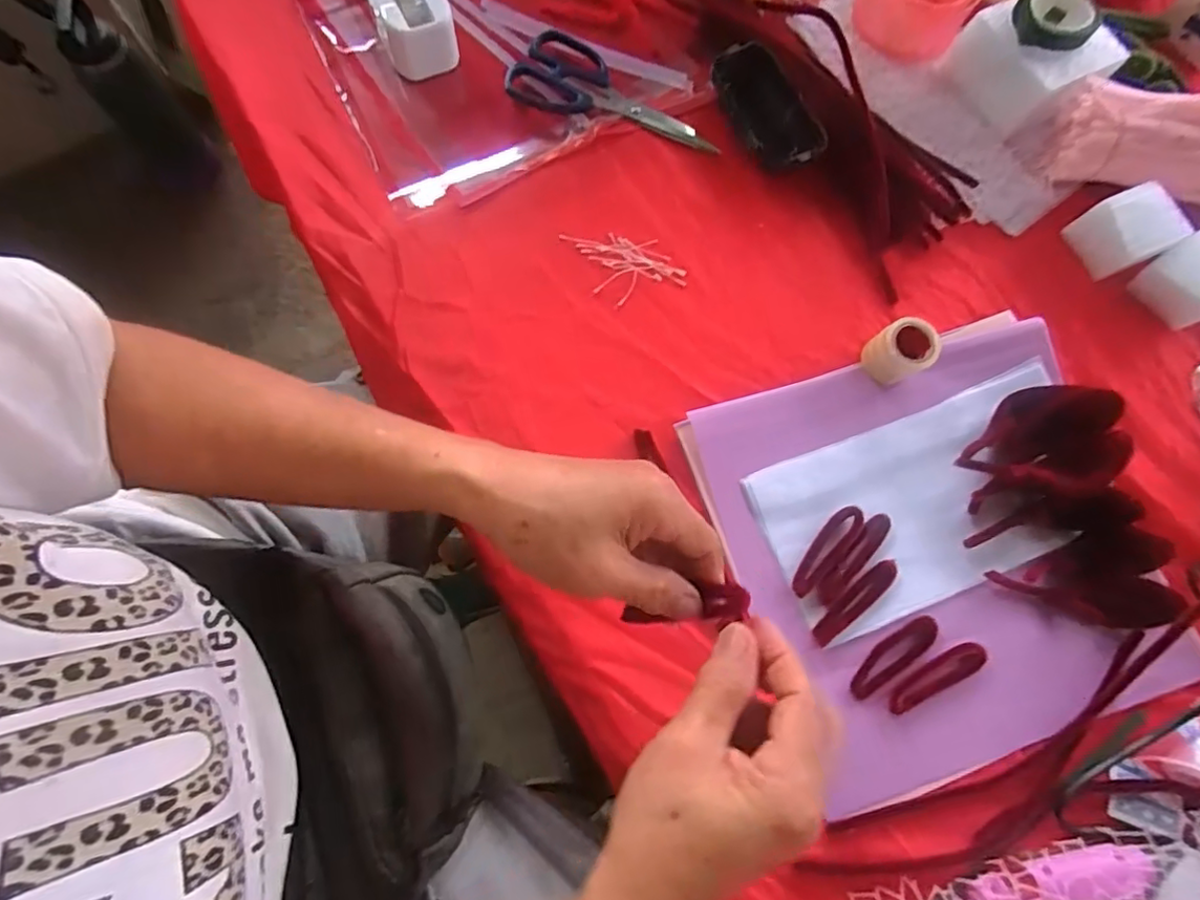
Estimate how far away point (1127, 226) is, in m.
0.44
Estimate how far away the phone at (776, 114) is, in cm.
48.6
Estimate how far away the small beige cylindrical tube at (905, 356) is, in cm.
43.6
